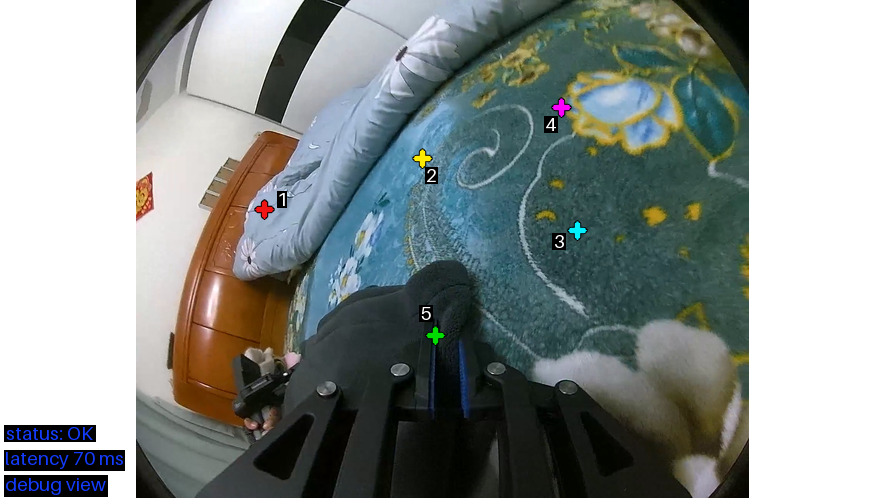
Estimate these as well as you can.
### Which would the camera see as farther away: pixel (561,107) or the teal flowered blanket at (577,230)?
Pixel (561,107).

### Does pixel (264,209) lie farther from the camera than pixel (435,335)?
Yes.

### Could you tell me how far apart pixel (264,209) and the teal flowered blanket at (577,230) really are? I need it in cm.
103 centimeters.

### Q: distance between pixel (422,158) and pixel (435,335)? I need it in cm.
21 centimeters.

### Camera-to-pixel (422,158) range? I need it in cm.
24 centimeters.

